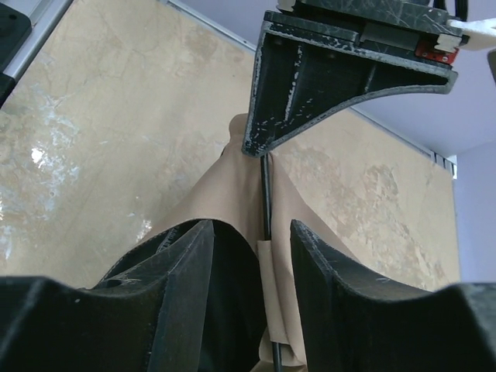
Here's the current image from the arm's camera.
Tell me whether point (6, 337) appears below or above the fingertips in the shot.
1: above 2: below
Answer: 2: below
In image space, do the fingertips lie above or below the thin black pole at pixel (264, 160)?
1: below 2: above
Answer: 1: below
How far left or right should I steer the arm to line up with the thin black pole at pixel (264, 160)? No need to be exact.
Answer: 1 cm to the right
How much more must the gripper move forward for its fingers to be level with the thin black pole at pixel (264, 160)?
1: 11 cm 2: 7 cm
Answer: 2: 7 cm
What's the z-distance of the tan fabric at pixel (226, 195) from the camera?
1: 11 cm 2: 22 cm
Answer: 2: 22 cm
